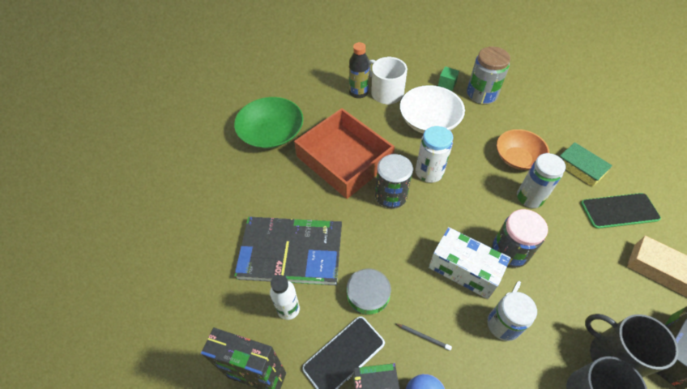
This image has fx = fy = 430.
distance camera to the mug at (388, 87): 111.1 cm
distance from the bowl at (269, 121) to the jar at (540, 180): 66.6 cm
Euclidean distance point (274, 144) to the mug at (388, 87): 33.0 cm
